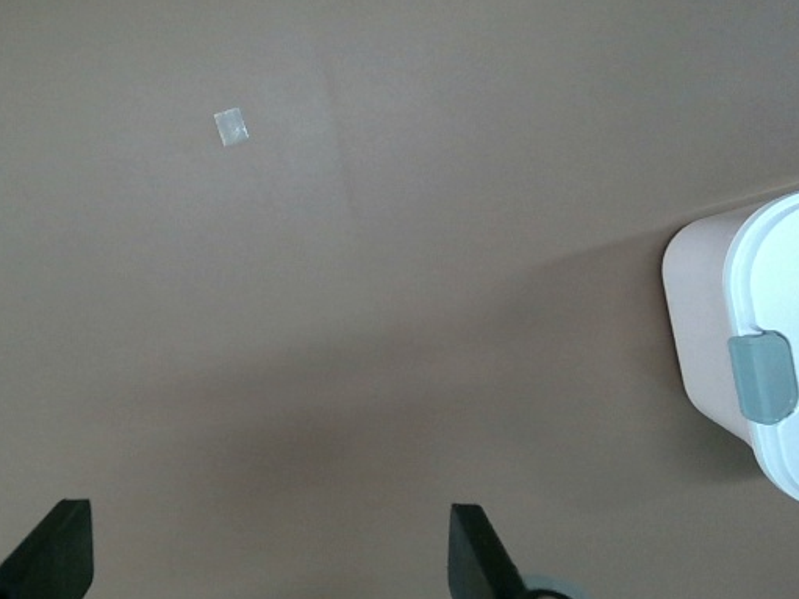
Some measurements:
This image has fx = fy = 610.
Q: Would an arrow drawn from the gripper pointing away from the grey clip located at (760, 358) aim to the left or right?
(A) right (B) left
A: (B) left
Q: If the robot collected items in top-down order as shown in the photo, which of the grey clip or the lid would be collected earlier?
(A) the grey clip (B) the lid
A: (B) the lid
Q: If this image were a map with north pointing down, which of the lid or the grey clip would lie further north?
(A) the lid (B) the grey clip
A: (B) the grey clip
